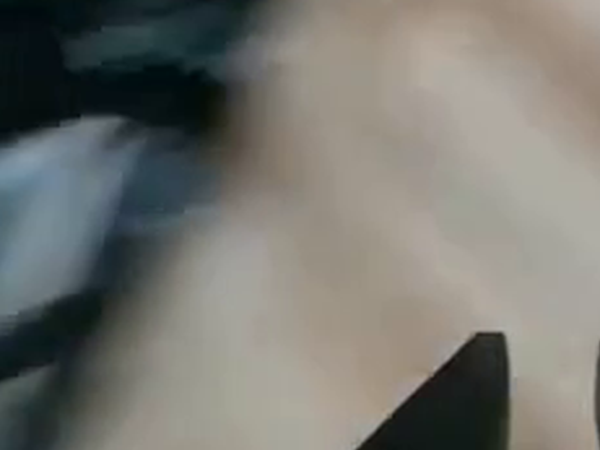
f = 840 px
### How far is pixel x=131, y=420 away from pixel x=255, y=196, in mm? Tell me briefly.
Straight-line distance, pixel x=131, y=420 to pixel x=255, y=196: 204 mm.

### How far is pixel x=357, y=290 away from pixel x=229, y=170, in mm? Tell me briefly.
Straight-line distance, pixel x=357, y=290 to pixel x=229, y=170: 142 mm.

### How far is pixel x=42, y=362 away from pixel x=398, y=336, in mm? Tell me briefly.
Straight-line distance, pixel x=42, y=362 to pixel x=398, y=336: 263 mm.

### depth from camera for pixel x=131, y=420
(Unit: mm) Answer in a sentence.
Looking through the camera, pixel x=131, y=420 is about 610 mm away.

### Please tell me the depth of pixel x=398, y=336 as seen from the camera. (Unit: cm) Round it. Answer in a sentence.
From where the picture was taken, pixel x=398, y=336 is about 39 cm away.

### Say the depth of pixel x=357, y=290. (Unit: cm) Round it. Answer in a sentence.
Measured from the camera, pixel x=357, y=290 is 42 cm away.

